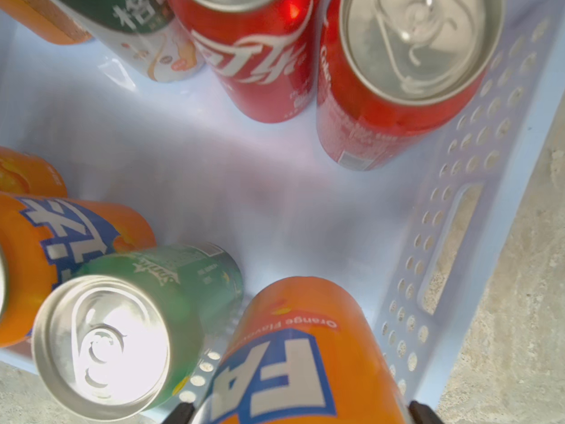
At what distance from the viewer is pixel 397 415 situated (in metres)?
0.07

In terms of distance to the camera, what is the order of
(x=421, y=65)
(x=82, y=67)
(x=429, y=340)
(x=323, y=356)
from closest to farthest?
(x=323, y=356) < (x=421, y=65) < (x=429, y=340) < (x=82, y=67)

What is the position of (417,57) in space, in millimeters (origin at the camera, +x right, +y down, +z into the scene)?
(48, -50, 109)

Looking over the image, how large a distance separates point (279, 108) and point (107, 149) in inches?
5.30

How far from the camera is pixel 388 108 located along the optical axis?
112 mm

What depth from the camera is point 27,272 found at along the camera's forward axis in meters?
0.13

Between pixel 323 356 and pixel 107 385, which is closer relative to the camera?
pixel 323 356

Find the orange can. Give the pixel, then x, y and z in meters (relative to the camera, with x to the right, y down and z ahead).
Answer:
[292,379], at (0.003, 0.042, 0.078)

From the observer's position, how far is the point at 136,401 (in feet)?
0.39

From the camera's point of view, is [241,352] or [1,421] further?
[1,421]

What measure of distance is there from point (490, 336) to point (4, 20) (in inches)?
15.94

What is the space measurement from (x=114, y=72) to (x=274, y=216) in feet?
0.49

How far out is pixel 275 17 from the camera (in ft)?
0.39

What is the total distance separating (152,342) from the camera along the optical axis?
0.12 m

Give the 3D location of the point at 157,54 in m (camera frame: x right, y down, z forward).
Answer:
(-0.072, -0.084, 0.191)

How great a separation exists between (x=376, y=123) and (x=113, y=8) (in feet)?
0.41

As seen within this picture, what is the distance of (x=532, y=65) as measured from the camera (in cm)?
14.4

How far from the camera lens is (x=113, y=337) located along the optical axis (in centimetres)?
11.9
